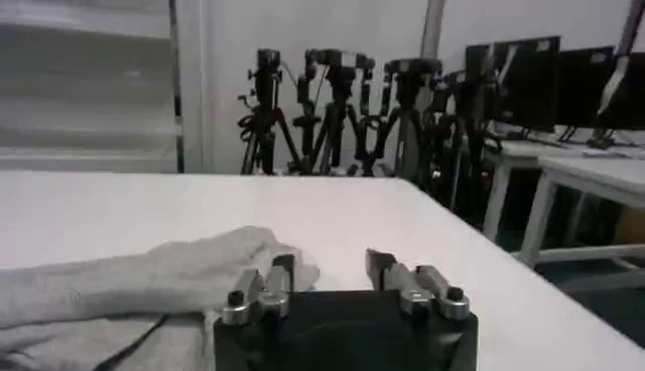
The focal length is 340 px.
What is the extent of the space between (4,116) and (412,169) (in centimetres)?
148.1

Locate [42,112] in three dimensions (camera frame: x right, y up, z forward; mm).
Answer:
(-1020, 286, 1187)

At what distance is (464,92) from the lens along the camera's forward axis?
1.320 m

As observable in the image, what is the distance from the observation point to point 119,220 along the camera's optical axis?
1.347 ft

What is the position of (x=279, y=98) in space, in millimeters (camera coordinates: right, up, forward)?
(-220, 441, 1573)

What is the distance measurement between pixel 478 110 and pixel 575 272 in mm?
1020

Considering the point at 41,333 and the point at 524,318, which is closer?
the point at 41,333

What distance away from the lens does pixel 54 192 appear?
487 mm

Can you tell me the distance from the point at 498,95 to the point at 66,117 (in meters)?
1.589

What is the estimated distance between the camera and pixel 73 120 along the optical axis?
1.215m

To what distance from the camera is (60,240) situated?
0.353m

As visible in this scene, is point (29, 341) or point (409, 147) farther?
point (409, 147)

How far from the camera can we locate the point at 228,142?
153.2 centimetres

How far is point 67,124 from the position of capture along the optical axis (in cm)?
121.4

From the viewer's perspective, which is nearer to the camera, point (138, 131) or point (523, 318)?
point (523, 318)

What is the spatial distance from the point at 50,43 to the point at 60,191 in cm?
98.8

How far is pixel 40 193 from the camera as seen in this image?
48.3cm

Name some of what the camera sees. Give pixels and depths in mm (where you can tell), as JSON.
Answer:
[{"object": "grey T-shirt", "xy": [152, 277]}, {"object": "dark cable", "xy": [123, 354]}, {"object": "white worktop", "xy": [423, 227], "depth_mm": 452}]
